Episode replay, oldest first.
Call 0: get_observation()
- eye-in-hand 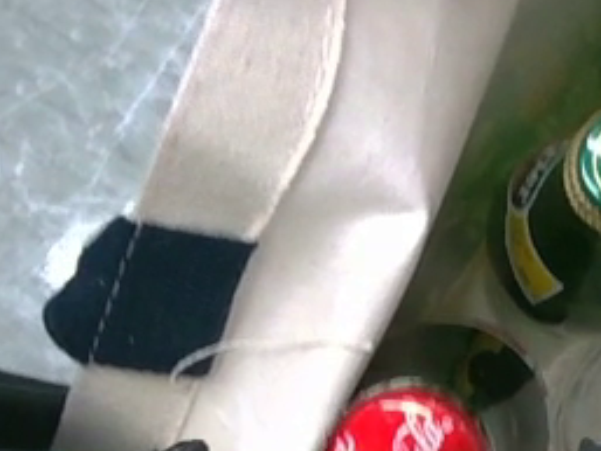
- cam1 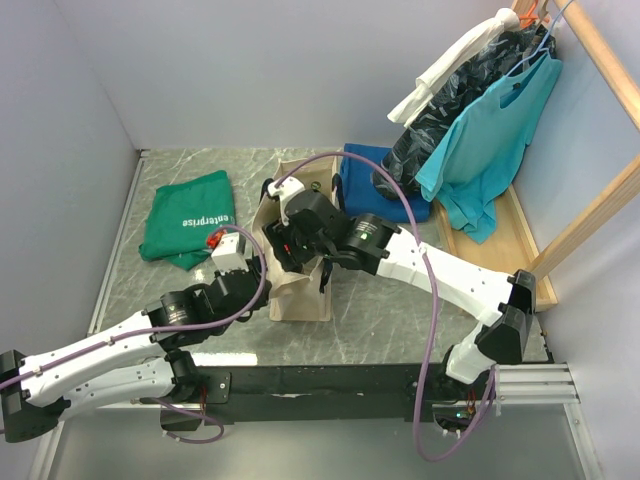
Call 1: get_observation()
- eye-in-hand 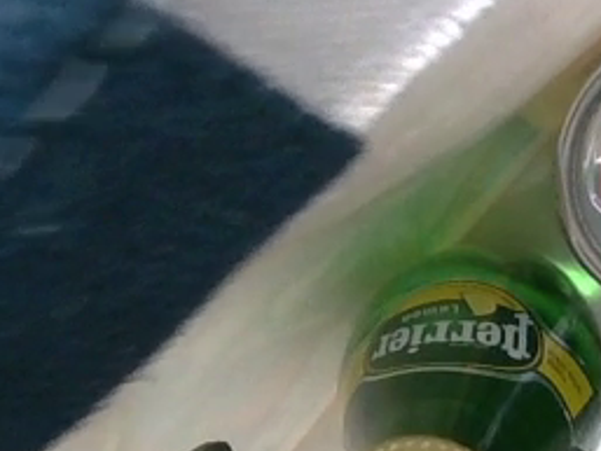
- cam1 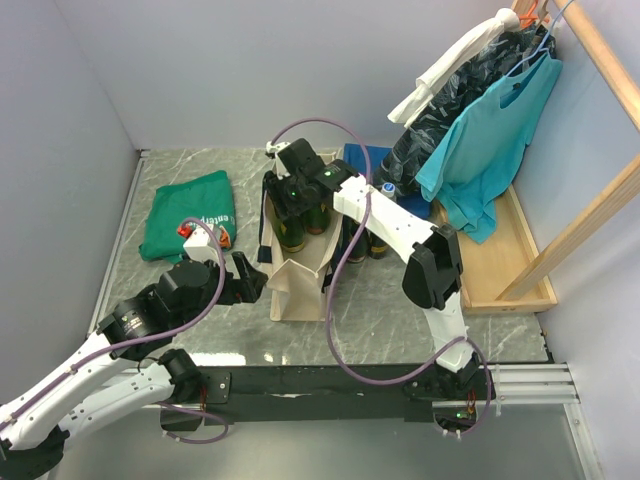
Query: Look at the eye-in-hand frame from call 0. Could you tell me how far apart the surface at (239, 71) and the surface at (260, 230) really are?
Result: Best guess: 3.3 cm.
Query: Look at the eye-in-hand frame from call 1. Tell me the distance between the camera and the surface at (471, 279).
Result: Close to 19.3 cm.
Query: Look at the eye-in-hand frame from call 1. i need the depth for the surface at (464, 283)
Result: Estimated at 19.1 cm.
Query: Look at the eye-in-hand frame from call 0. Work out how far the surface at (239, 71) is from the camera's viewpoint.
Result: About 17.7 cm.
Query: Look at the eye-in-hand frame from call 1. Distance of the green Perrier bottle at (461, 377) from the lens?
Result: The green Perrier bottle at (461, 377) sits about 16.2 cm away.
